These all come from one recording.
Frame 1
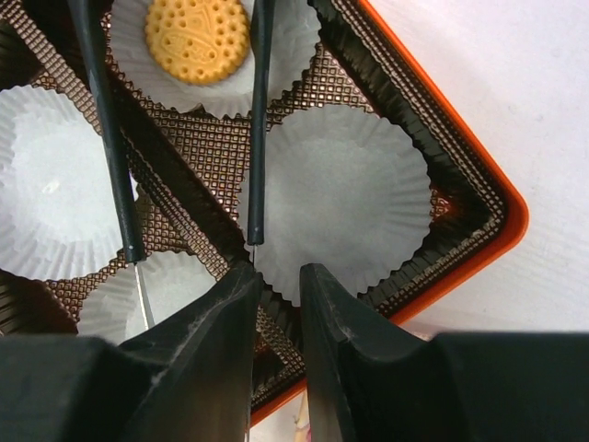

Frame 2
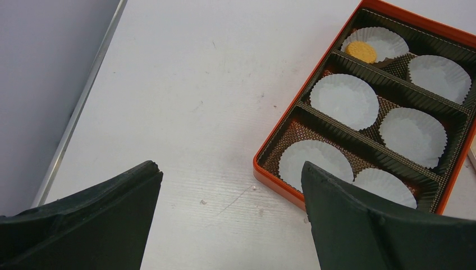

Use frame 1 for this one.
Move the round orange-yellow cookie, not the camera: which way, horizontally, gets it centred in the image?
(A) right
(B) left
A
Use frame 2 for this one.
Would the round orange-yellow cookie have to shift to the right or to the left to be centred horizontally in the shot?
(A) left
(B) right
A
